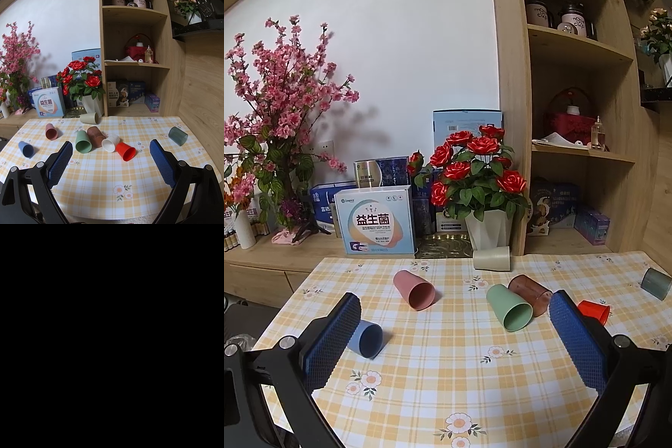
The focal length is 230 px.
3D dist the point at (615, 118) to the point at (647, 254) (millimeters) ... 531
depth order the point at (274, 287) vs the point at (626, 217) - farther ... point at (274, 287)
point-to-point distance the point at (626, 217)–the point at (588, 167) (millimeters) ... 332
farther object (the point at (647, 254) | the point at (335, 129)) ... point at (335, 129)
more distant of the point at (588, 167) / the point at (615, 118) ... point at (588, 167)
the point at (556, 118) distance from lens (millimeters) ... 758
